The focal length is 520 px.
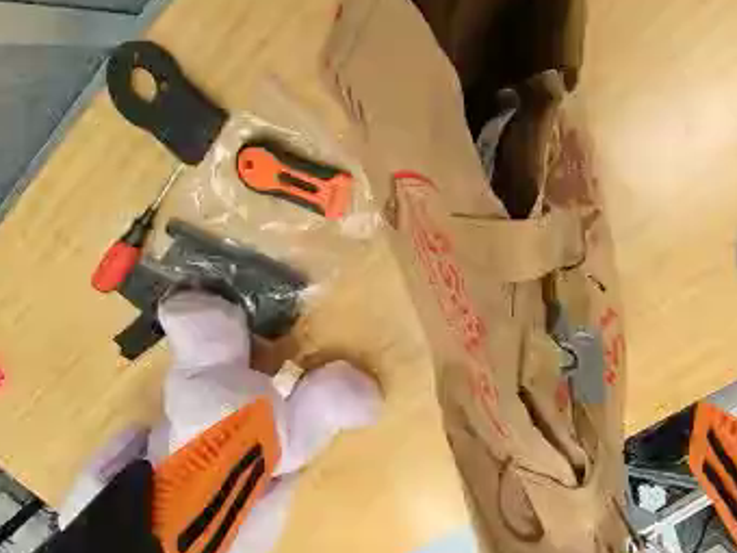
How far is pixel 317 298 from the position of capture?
566 mm

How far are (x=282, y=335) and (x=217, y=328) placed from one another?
0.067 metres

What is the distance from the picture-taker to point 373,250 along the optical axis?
52.6cm

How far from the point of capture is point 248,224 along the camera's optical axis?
0.552 metres

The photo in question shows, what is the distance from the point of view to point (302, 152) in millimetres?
508

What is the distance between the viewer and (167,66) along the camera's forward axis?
0.510 metres

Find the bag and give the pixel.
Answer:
[454, 272]

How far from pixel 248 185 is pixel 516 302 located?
39.3cm

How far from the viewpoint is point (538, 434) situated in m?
0.190

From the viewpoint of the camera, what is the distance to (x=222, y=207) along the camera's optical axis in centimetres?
55.3

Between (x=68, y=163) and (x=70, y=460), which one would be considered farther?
(x=70, y=460)

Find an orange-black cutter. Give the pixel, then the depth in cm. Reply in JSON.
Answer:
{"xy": [295, 181], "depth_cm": 50.9}

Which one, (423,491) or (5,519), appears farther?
(5,519)

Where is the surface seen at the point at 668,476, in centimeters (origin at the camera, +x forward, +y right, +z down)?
(74.0, 48.0, 32.4)

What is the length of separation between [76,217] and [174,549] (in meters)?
0.557

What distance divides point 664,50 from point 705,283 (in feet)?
0.691

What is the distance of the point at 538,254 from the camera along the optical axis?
0.542ft

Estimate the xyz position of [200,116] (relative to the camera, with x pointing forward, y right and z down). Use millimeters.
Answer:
(515, -144, -142)

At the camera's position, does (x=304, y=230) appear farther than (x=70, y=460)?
No
